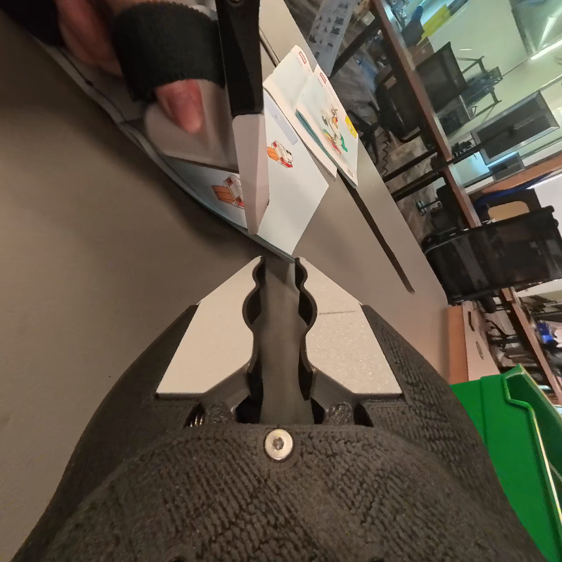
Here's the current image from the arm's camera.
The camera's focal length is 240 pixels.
Out of pixel (102,90) and pixel (486,105), the one further from the camera is pixel (486,105).
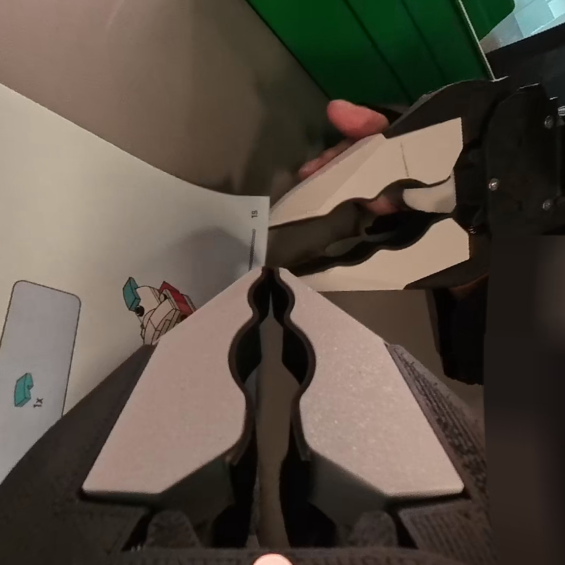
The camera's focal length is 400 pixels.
Out of pixel (434,460) and pixel (240,48), the one further from the camera is pixel (240,48).
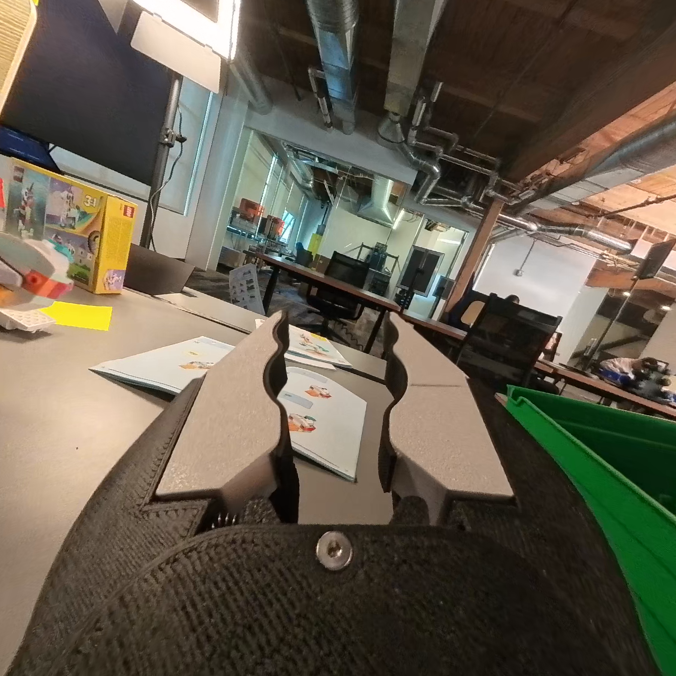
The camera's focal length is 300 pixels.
Out of pixel (263,123) and pixel (187,82), the one further from the camera is pixel (263,123).
